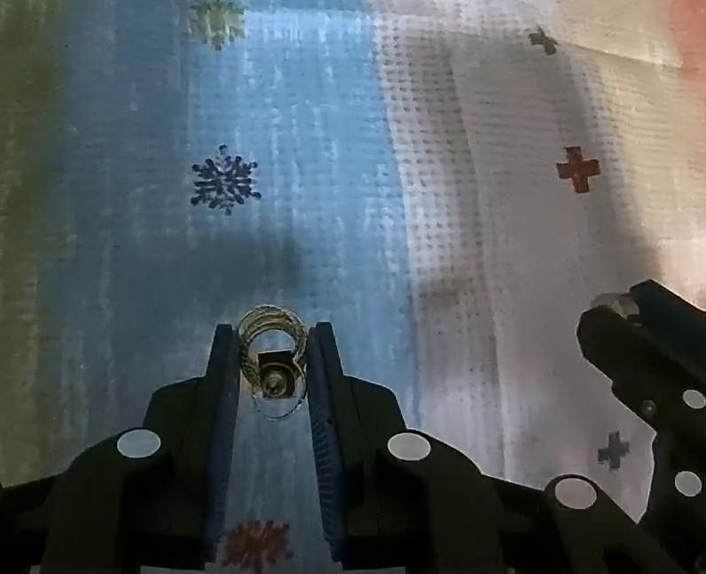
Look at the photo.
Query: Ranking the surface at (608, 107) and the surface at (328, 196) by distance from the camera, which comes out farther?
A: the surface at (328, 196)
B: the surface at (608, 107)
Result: B
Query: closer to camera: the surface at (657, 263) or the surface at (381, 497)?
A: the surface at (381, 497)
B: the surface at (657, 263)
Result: A
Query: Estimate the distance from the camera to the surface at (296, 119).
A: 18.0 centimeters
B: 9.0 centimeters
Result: A
